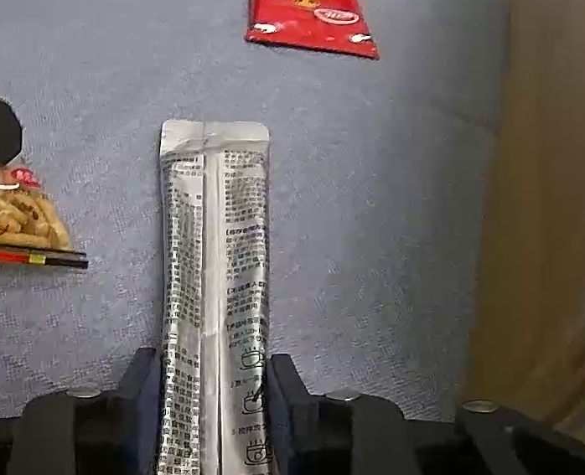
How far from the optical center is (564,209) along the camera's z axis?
5.64 inches

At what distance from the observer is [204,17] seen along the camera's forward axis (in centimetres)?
29.8

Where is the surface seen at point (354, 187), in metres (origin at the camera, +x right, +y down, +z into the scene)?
(0.023, -0.019, 0.235)

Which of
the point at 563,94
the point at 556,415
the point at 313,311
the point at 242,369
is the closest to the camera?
the point at 556,415

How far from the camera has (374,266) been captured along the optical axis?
0.693 ft

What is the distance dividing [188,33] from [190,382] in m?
0.199

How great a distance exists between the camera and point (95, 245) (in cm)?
19.6

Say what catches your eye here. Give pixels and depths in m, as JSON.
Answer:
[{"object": "sofa seat", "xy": [70, 59], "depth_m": 0.260}, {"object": "sachet", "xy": [211, 261], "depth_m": 0.168}]

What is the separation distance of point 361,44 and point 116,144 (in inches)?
5.39

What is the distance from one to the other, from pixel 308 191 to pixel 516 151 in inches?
3.10

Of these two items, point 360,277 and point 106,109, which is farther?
point 106,109

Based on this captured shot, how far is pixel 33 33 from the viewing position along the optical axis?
0.271 m

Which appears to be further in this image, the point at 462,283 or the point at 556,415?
the point at 462,283

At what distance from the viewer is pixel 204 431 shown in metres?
0.130

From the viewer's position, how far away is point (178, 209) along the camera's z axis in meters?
0.185

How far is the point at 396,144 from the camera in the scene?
25.7 centimetres

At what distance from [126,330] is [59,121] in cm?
10.1

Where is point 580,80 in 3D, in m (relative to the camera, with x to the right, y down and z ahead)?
(0.079, -0.041, 0.153)
